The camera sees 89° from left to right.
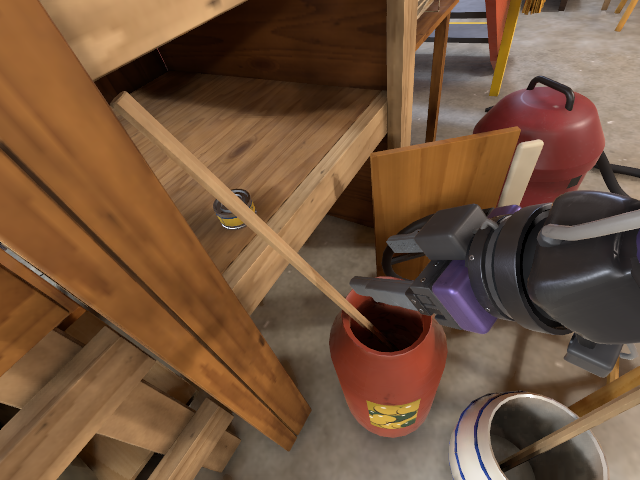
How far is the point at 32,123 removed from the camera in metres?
0.21

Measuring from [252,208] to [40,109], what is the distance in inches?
15.24

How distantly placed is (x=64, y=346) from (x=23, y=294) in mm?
121

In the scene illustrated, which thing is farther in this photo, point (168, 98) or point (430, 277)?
point (168, 98)

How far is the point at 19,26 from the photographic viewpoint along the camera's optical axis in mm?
195

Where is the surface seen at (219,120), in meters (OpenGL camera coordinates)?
(-0.278, 0.330, -0.899)

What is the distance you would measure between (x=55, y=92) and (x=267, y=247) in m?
0.37

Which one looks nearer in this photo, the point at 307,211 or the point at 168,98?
the point at 307,211

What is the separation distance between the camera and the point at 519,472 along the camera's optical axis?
734mm

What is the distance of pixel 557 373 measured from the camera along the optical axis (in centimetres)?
85.8

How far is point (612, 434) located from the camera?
75.7 cm

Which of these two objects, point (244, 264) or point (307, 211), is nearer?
point (244, 264)

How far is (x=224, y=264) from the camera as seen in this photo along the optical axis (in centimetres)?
54.6

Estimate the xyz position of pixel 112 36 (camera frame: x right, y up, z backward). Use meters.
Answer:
(-0.175, 0.171, -0.274)

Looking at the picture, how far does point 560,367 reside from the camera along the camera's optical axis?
0.87 m

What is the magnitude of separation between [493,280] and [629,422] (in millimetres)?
961

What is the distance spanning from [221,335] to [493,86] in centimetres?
195.0

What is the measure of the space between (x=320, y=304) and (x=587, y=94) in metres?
1.76

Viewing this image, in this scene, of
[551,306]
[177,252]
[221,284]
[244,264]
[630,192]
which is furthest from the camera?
[630,192]

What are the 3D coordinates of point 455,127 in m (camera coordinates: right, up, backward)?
(0.692, 0.575, -1.662)

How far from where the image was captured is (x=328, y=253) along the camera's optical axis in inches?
49.27

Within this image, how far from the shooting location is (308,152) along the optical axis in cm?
72.5

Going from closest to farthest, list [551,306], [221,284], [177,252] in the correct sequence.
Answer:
[551,306] → [177,252] → [221,284]
